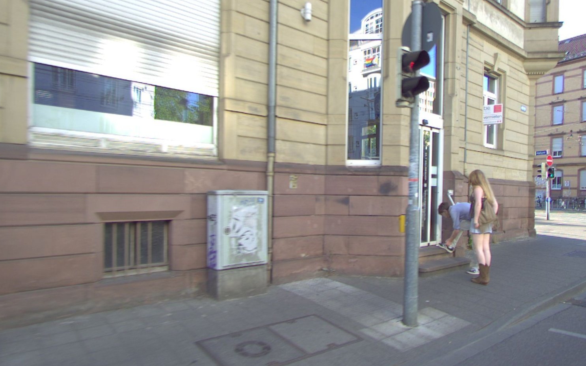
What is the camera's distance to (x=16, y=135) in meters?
4.09

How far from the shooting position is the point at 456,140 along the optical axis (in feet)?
24.4

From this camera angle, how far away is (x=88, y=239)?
4.41 m

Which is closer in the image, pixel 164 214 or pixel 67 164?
pixel 67 164

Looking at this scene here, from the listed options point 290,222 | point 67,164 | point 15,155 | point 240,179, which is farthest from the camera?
point 290,222

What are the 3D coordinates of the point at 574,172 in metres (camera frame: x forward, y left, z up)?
(43.89, -32.57, 1.21)

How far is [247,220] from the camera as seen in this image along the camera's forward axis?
522cm

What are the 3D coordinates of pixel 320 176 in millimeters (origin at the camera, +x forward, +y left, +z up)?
(6382, -449, 105)

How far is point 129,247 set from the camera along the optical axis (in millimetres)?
4925

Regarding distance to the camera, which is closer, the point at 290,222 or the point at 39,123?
the point at 39,123

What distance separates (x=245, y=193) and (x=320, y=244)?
1806mm

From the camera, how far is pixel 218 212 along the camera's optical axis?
498 centimetres

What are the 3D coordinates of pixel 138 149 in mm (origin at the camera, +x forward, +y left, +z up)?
(5032, 1945, 402)

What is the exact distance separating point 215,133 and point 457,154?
15.4ft

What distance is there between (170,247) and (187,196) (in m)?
0.67

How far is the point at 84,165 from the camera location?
14.4ft

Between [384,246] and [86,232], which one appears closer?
[86,232]

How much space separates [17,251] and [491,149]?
411 inches

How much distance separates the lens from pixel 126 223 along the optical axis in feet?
15.8

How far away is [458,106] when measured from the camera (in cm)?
753

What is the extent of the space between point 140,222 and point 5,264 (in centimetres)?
142

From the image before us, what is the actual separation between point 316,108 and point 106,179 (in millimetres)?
3327

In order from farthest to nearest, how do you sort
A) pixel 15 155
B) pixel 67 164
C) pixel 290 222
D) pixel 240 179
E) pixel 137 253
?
1. pixel 290 222
2. pixel 240 179
3. pixel 137 253
4. pixel 67 164
5. pixel 15 155
